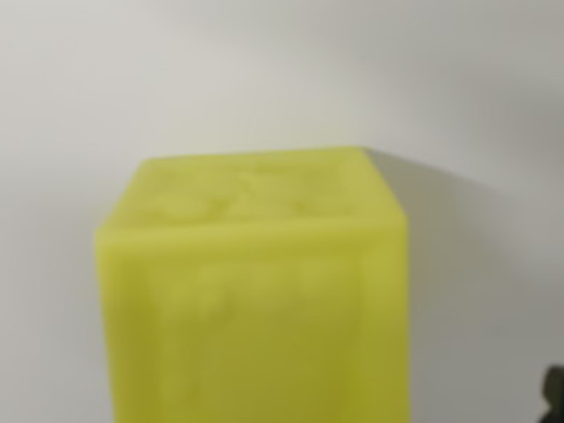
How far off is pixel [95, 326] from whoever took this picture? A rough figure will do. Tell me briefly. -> Approximately 18 cm.
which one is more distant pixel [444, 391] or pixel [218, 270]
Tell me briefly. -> Pixel [444, 391] is deeper.
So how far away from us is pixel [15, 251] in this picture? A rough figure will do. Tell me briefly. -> Maybe 17 cm.
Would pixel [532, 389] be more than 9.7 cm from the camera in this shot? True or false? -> True.
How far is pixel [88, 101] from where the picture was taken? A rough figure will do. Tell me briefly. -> Maybe 16 cm.
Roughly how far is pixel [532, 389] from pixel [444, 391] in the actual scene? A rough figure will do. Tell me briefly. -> It comes to 2 cm.
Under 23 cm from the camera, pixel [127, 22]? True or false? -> True.
